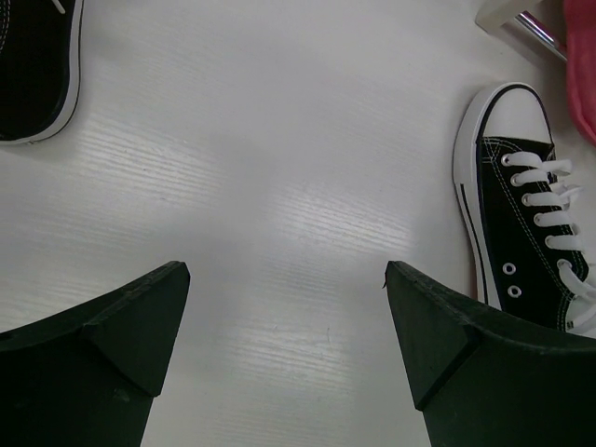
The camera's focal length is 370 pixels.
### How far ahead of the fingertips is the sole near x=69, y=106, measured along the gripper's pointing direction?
Looks like 4.3 inches.

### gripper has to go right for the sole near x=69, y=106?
No

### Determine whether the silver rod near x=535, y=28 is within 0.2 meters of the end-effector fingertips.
No

